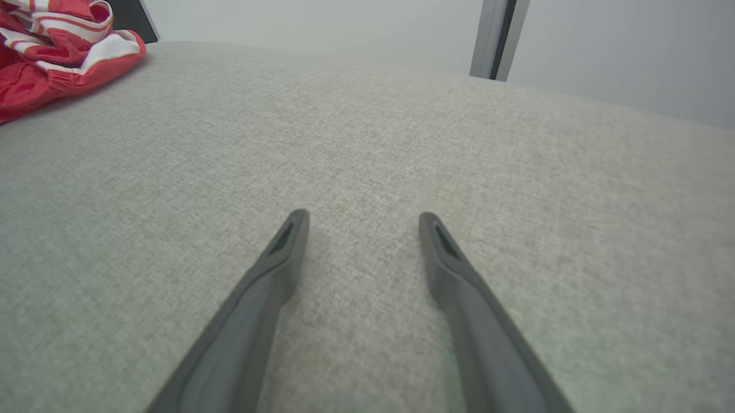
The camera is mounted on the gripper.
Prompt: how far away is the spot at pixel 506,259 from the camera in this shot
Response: 3.9 in

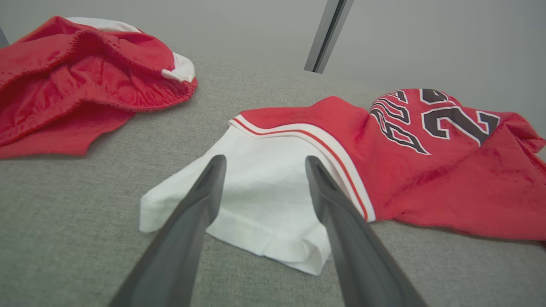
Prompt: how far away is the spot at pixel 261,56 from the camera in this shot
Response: 25.1 in

